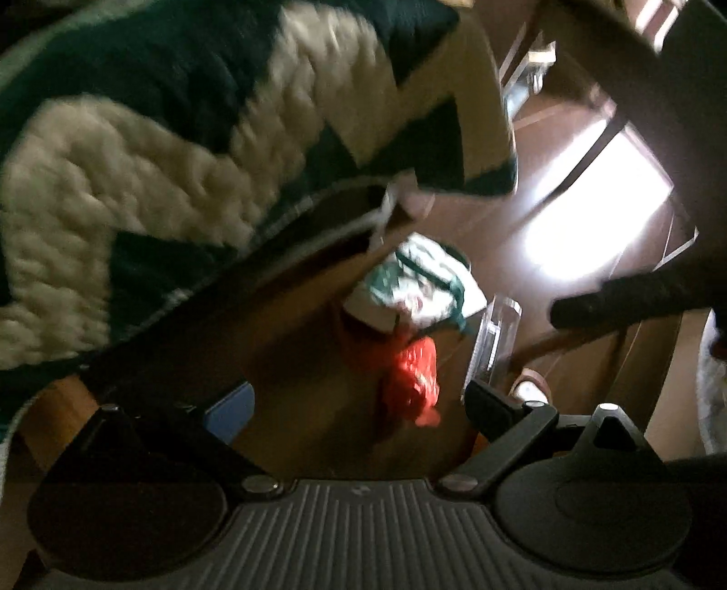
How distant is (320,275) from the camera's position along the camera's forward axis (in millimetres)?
493

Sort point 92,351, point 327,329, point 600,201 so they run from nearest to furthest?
point 92,351
point 327,329
point 600,201

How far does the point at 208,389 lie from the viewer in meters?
0.409

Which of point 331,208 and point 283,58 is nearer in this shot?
point 283,58

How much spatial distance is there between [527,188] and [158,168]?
2.390 feet

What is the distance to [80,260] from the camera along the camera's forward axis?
131mm

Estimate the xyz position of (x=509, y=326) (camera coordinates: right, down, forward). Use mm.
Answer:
(246, 41, 523)

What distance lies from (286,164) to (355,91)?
2.55 inches

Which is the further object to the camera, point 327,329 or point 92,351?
point 327,329

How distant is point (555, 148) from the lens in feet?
2.490

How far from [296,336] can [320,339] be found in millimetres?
32

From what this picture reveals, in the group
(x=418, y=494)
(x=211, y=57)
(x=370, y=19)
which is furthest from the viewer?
(x=370, y=19)

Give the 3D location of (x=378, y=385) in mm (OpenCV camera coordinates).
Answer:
(25, 114, 449)

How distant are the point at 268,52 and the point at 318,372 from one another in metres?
0.382

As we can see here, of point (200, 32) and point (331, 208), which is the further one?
point (331, 208)

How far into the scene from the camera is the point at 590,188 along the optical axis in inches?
28.40

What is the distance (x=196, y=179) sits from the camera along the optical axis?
0.158 m

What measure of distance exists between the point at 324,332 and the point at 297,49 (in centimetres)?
37.1

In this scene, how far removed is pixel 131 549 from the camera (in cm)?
3.4

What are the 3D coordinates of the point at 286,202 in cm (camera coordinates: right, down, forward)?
(-5.6, -7.5, 24.8)

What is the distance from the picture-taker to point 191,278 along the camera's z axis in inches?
8.93

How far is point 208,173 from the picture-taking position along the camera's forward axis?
0.161 meters

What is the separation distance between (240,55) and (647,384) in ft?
2.780
